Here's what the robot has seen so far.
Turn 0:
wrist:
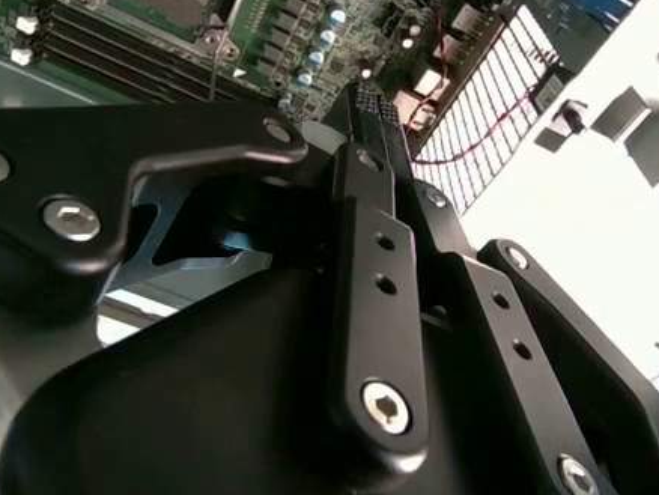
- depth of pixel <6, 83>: 13 inches.
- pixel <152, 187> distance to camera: 4 inches.
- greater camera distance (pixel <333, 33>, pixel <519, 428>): Pixel <333, 33>.
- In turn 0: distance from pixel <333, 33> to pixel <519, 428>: 11 inches.
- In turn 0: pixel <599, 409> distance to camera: 4 inches.
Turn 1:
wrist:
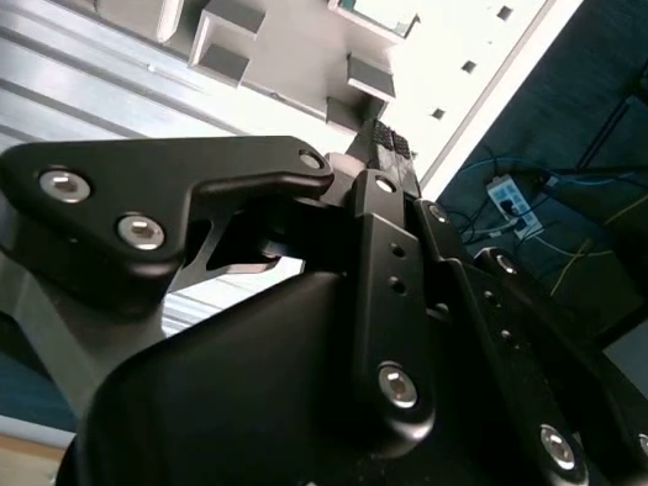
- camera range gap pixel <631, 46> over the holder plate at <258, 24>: 32 inches.
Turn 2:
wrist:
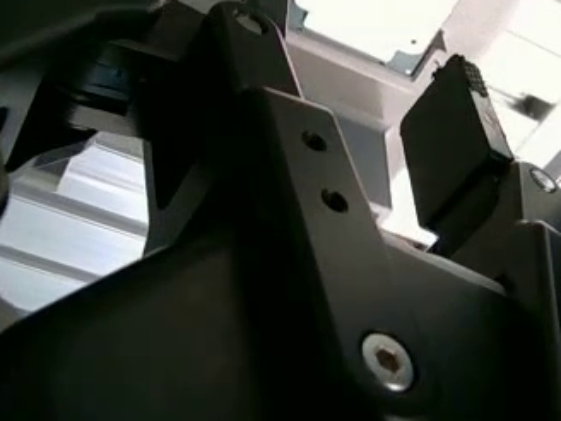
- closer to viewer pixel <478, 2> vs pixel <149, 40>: Pixel <149, 40>.
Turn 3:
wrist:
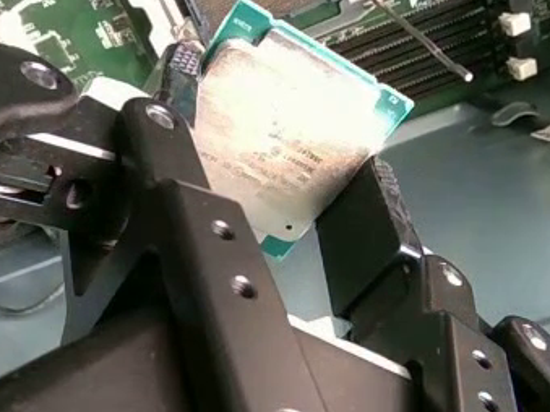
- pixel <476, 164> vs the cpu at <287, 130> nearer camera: The cpu at <287, 130>.
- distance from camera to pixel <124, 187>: 4 inches.
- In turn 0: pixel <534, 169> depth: 8 inches.
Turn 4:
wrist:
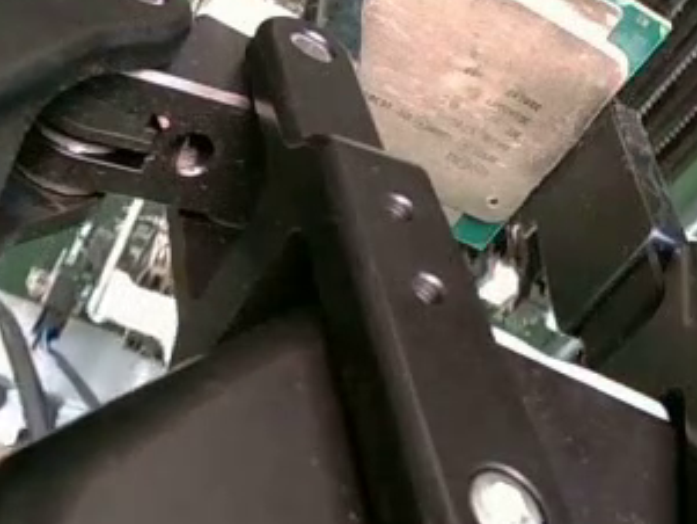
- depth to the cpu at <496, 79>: 6 inches.
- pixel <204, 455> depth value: 3 inches.
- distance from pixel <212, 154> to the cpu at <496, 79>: 2 inches.
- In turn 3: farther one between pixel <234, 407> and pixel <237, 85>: Pixel <237, 85>.
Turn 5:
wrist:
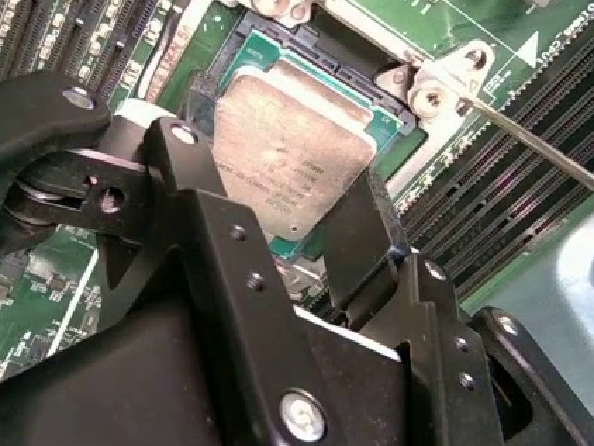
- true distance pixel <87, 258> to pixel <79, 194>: 3 inches.
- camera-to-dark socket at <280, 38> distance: 5 inches.
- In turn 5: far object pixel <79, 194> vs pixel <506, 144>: Pixel <506, 144>.
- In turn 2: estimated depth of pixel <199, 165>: 4 inches.
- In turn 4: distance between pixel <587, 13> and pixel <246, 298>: 3 inches.
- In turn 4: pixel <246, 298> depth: 4 inches.
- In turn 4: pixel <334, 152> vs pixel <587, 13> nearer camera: Pixel <334, 152>.
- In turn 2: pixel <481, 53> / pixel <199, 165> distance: 5 inches.
